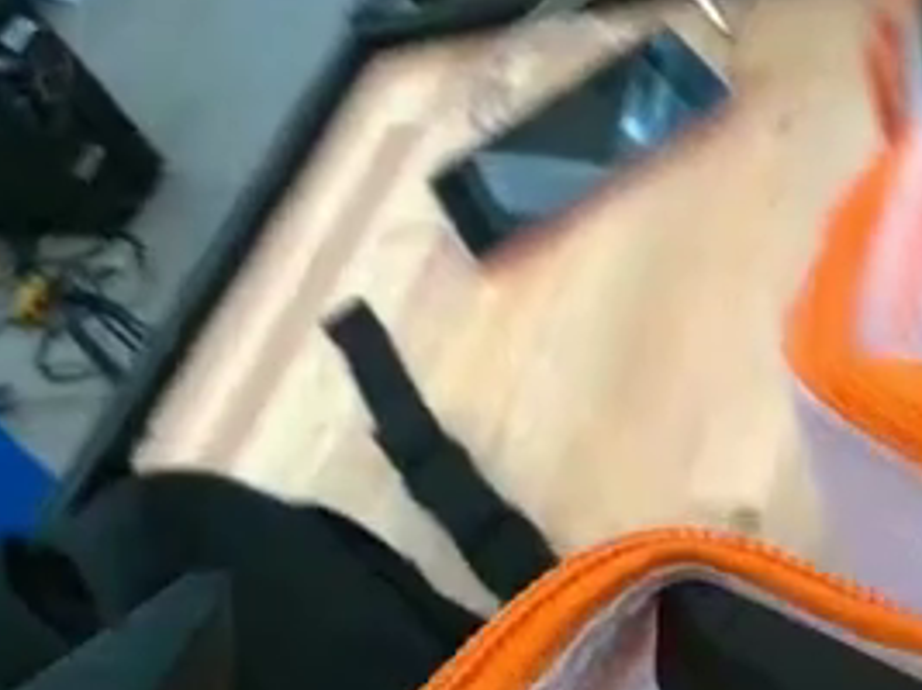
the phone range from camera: 22.5 inches
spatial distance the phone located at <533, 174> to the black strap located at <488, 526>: 8.2 inches
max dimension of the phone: 5.9 inches
